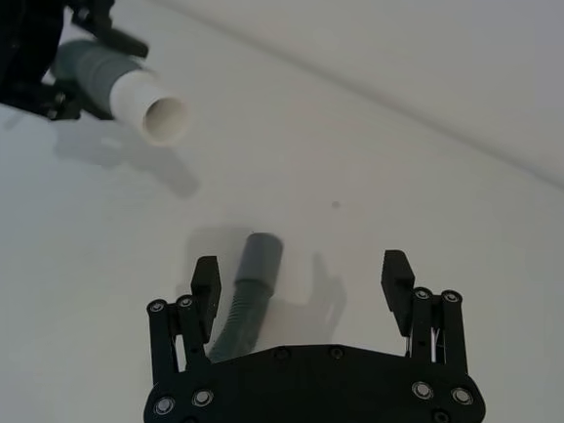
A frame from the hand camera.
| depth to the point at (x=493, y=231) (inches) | 13 |
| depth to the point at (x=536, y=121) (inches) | 14 |
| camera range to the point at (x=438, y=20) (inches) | 13 |
